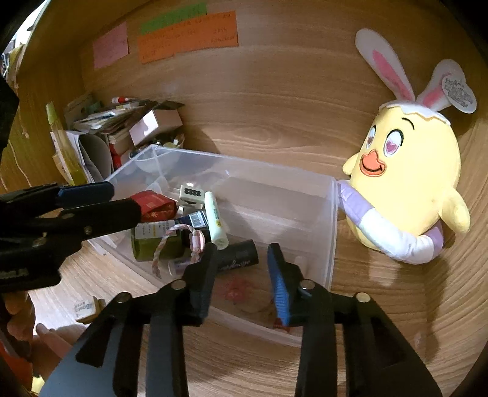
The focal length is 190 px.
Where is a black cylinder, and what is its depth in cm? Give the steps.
Position in the image: (238, 259)
Edge pixels: (233, 243), (238, 267)
Size in the image = sqrt((238 - 233)**2 + (267 - 243)**2) = 25 px
Actual size ~ 2.4 cm
Distance = focal length * actual size / size in the image = 190 * 2.4 / 25 = 18.2 cm
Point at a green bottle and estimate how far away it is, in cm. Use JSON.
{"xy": [152, 238], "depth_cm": 16.2}
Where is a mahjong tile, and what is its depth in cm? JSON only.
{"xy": [190, 194], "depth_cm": 24.6}
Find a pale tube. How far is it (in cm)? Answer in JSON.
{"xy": [215, 220], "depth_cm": 19.6}
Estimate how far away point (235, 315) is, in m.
0.154
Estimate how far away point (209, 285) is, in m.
0.081
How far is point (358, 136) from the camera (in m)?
0.235
